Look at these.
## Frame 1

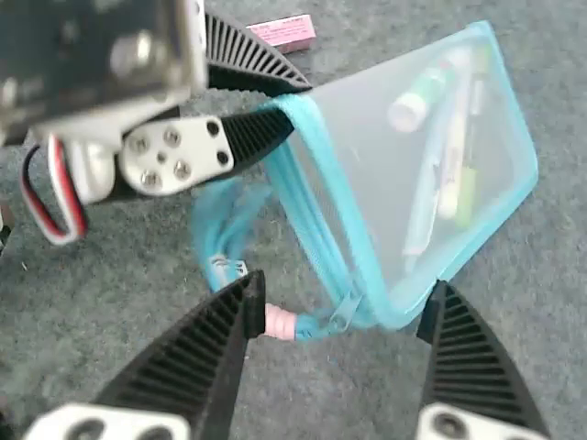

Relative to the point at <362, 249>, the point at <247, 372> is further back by 2 in.
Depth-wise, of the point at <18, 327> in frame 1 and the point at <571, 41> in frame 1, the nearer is the point at <18, 327> in frame 1.
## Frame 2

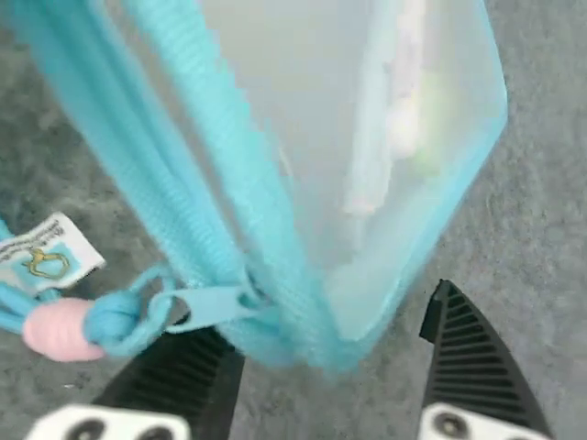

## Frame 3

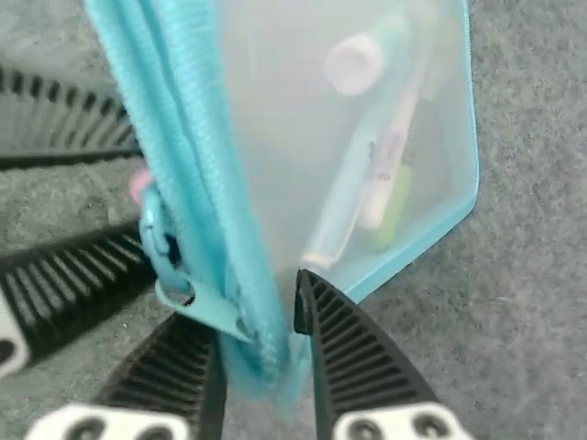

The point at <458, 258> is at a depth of 9 in.
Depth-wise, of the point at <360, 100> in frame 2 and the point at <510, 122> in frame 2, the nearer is the point at <360, 100> in frame 2.
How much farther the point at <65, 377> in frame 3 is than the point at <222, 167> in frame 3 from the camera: 5 in.
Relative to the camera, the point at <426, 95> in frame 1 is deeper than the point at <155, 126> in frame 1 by 6 in.
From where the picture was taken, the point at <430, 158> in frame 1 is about 11 in away.
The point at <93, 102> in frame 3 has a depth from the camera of 4 in.
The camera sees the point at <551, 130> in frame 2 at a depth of 10 in.
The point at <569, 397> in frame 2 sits 10 in from the camera.
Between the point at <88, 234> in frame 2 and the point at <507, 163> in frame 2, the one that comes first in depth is the point at <88, 234> in frame 2.
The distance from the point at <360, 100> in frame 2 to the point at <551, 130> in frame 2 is 5 in.
